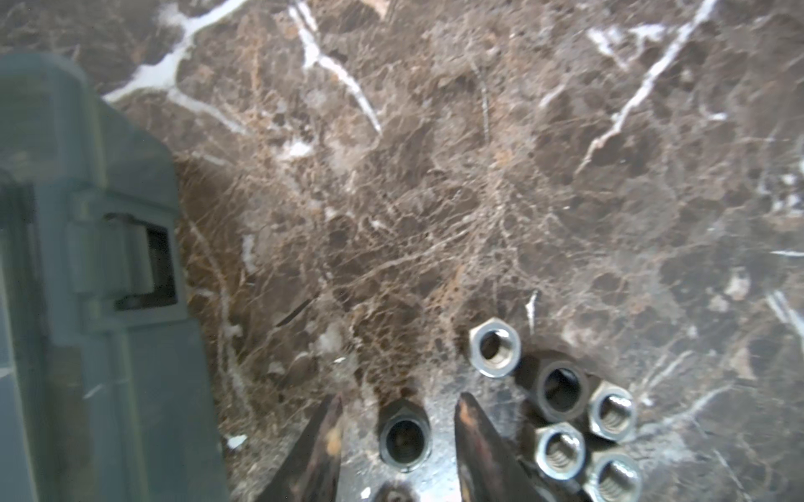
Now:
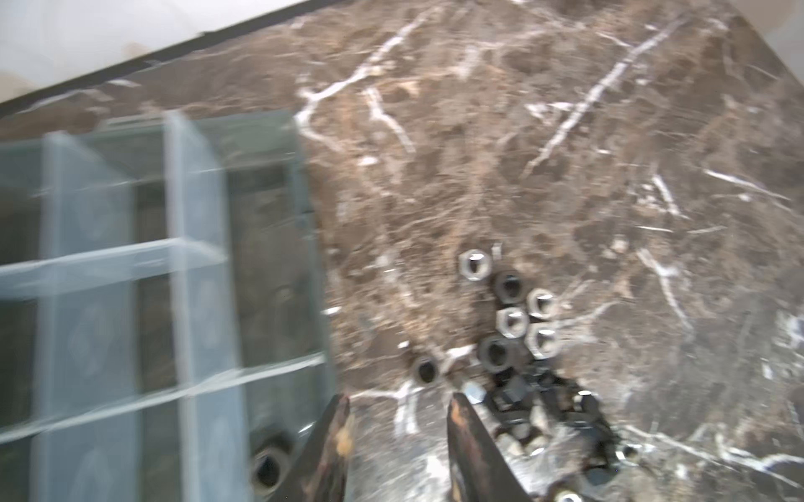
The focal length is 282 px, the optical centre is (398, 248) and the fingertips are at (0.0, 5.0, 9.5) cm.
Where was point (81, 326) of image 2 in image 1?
out of view
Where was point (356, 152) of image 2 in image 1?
[272, 133]
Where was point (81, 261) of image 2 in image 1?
out of view
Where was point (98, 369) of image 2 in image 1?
out of view
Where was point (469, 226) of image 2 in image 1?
[483, 268]
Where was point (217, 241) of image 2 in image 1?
out of view
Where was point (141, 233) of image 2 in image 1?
out of view
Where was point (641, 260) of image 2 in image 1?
[772, 311]
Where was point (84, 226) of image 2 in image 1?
out of view
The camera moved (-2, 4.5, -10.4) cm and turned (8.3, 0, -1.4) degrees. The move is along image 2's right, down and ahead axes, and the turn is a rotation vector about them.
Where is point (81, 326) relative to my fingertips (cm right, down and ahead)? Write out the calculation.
Match in image 1: out of view, so can't triangulate
Estimated depth ≈ 15.1 cm
Right of the camera ≈ -17.1 cm
Down from the camera ≈ 3.9 cm
From the fingertips = (right, down, depth) - fingertips = (-17.1, 3.9, 15.1) - (0.0, 5.0, 9.5) = (-17.1, -1.1, 5.6) cm
Between the fingers? no
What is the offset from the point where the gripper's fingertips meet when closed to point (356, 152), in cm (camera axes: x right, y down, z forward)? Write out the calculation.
Match in image 1: (272, 133)
Lens distortion: small
Corrected for the turn = (272, 133) rotated by (-8.3, 0, 1.4) degrees = (280, 175)
Shift in x = 280 - 356 = -76 px
Pixels from centre = 280 - 398 = -118 px
Depth = (focal length * move right - pixels from centre * move ahead) / shift = (282 * (-2) - (-118) * (-10.4)) / (-76) = (-564 - 1227.2) / (-76) = -1791.2 / (-76) = 23.6 cm
Right of the camera ≈ -3.6 cm
Down from the camera ≈ -7.6 cm
From the fingertips = (right, down, depth) - fingertips = (-3.6, -7.6, 23.6) - (0.0, 5.0, 9.5) = (-3.6, -12.6, 14.1) cm
Between the fingers? no
